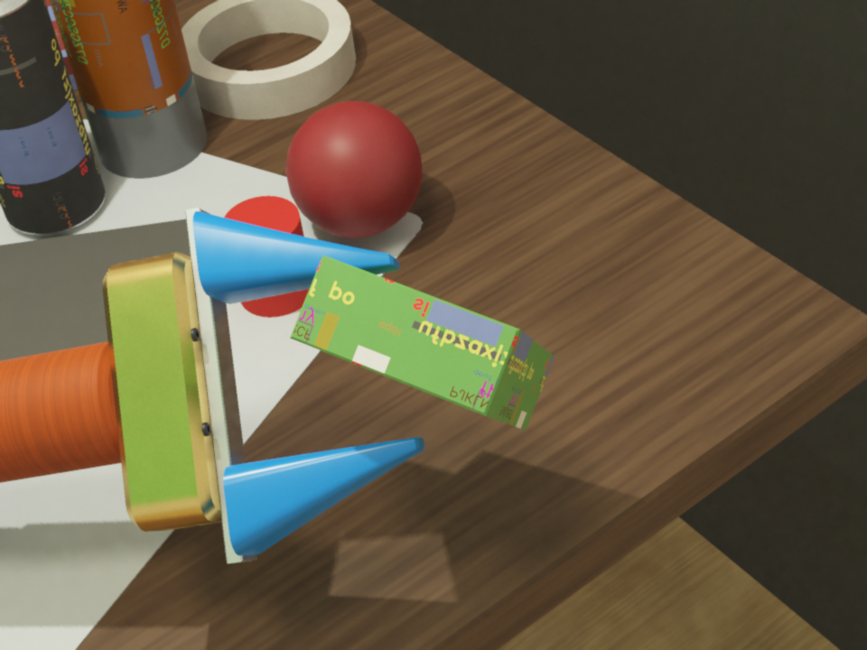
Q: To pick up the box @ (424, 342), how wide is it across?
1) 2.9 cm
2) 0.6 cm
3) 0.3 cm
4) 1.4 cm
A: 1
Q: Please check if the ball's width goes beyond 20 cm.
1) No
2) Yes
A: 1
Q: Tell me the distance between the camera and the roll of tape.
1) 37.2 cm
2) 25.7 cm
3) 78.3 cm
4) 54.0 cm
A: 3
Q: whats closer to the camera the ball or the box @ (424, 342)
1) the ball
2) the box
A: 2
